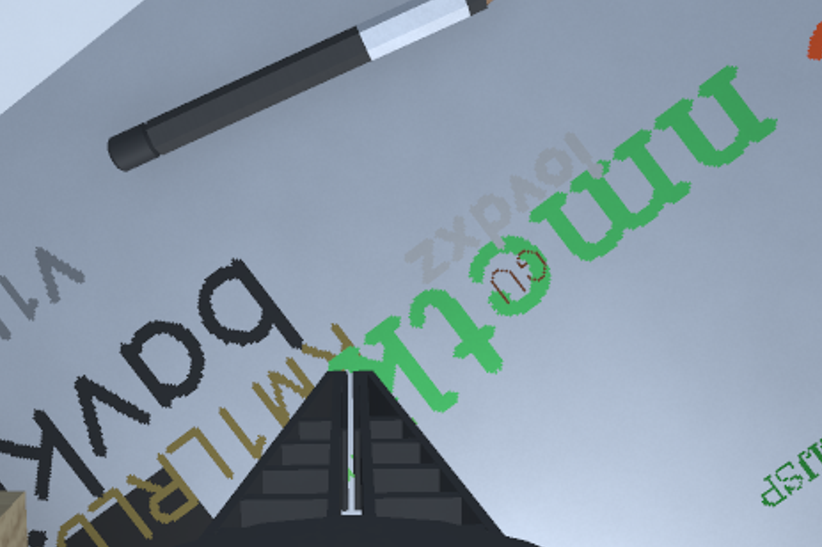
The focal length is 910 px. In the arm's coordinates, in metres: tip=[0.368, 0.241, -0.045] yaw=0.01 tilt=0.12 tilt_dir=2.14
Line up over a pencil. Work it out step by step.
Pencil: at (309, 68)
Where the gripper would land: (363, 332)
Gap right in the image ≈ -0.011 m
Gap up in the image ≈ 0.065 m
Image right, in the arm's axes = (cos(yaw), sin(yaw)) = (cos(0.01), sin(0.01)) = (1.000, 0.010)
Image up, in the arm's axes = (-sin(yaw), cos(yaw)) = (-0.010, 1.000)
Move = gap right × image right + gap up × image up = -0.011 × (1.000, 0.010) + 0.065 × (-0.010, 1.000) = (-0.012, 0.065) m
New position = tip + move = (0.368, 0.241) + (-0.012, 0.065) = (0.356, 0.306) m
Distance to move = √((-0.012)² + 0.065²) = 0.066 m
Already lined up (within 0.02 m)? 0.066 ≥ 0.02, so no
